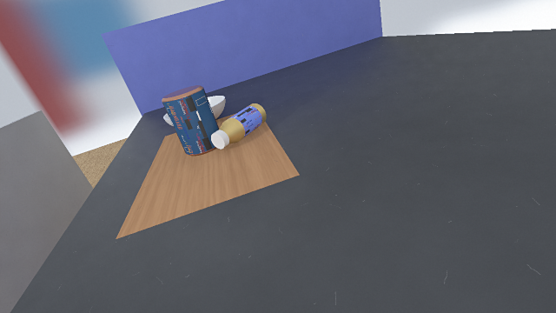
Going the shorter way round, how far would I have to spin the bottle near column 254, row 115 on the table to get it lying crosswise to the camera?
59 deg.
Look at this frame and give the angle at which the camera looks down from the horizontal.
26 deg.
